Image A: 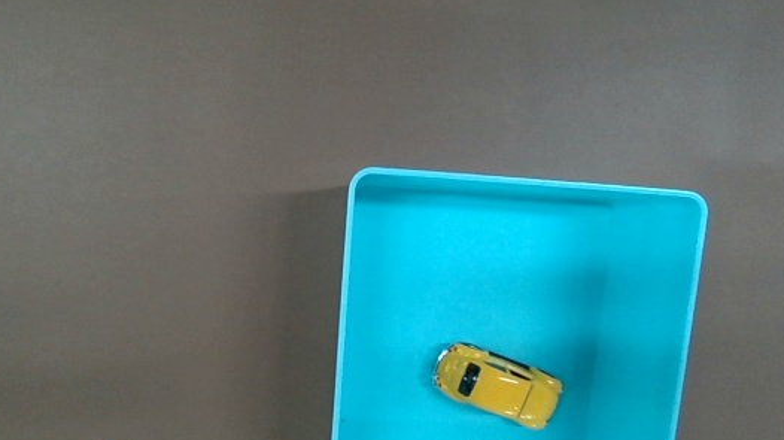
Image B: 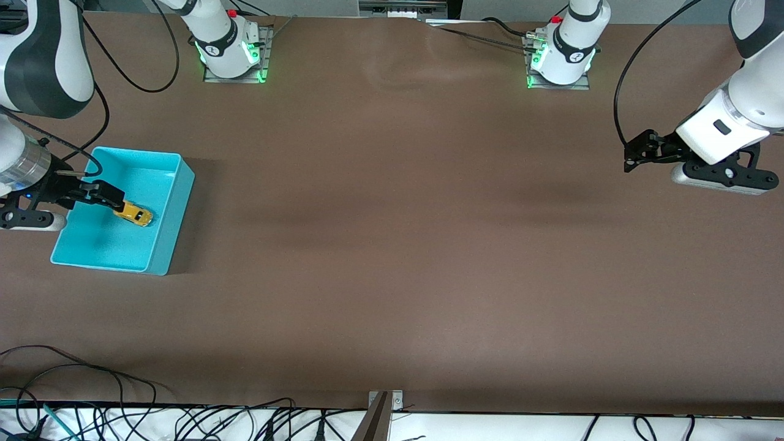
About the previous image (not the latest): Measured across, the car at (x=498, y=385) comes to 0.045 metres.
